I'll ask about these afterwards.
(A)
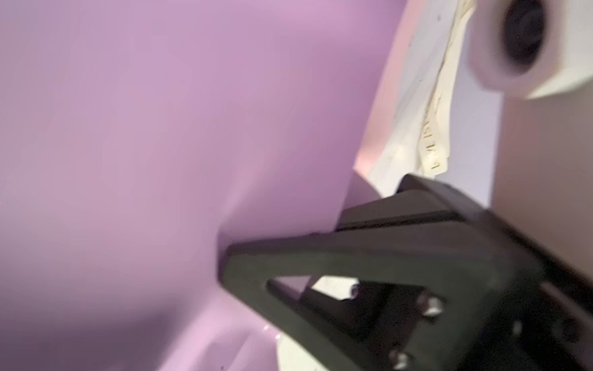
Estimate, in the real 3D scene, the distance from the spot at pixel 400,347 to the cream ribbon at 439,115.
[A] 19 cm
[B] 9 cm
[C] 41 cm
C
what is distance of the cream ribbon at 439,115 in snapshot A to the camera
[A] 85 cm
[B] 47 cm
B
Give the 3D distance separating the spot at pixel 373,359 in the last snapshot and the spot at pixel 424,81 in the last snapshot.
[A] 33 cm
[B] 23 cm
A
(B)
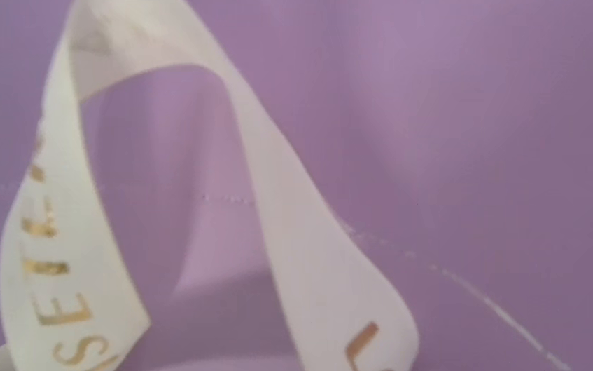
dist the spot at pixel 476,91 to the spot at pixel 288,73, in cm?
3 cm
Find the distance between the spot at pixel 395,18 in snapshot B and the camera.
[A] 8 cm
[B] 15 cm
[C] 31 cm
A
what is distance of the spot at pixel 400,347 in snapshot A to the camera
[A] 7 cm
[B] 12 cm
B
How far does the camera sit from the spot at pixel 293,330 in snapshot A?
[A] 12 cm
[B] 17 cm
A
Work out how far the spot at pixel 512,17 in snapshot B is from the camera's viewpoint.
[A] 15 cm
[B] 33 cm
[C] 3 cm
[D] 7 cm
D
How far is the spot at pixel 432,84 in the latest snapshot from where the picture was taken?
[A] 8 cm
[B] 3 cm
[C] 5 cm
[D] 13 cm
A
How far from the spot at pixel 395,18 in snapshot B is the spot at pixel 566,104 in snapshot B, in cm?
3 cm
